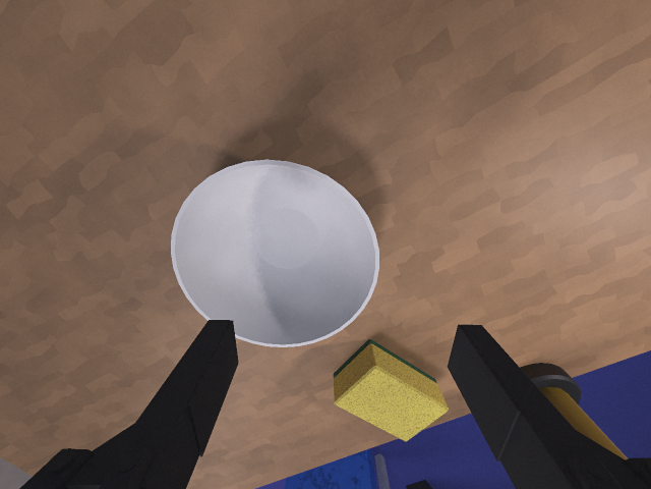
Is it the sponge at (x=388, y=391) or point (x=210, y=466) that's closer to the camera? The sponge at (x=388, y=391).
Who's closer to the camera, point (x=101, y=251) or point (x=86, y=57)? Point (x=86, y=57).
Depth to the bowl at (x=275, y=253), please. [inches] ~10.1 inches.
